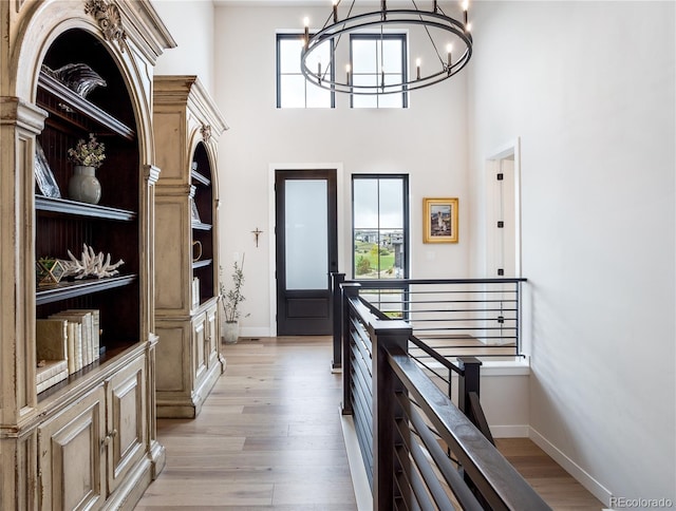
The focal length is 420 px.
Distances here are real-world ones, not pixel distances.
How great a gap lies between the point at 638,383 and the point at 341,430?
194 cm

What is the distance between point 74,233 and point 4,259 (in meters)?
1.06

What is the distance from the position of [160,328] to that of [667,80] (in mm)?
3714

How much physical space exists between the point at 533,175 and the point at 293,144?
10.5ft

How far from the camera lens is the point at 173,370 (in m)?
3.19

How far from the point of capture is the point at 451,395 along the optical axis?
3691 millimetres

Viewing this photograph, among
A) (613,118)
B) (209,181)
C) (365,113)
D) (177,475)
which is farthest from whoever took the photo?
(365,113)

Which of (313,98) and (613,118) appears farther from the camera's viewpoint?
(313,98)

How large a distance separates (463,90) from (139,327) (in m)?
5.30

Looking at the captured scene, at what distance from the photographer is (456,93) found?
5.88m

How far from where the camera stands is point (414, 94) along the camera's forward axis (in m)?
5.90

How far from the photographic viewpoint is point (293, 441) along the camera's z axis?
9.11 feet

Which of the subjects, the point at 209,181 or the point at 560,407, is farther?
the point at 209,181

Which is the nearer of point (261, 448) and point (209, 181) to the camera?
point (261, 448)

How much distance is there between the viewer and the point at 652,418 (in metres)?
2.57

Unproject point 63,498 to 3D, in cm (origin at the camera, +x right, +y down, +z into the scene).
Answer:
(-102, 91, 157)

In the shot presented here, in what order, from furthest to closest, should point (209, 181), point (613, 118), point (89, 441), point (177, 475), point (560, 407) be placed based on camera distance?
point (209, 181), point (560, 407), point (613, 118), point (177, 475), point (89, 441)

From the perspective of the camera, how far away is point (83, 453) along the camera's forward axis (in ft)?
5.62

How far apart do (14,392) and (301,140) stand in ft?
16.5

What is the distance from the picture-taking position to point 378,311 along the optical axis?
273cm

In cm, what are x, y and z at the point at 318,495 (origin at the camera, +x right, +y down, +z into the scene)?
(-10, 126, 220)

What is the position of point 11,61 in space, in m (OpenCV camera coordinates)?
(-0.99, -0.58, 1.27)

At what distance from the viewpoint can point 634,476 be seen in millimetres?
2695
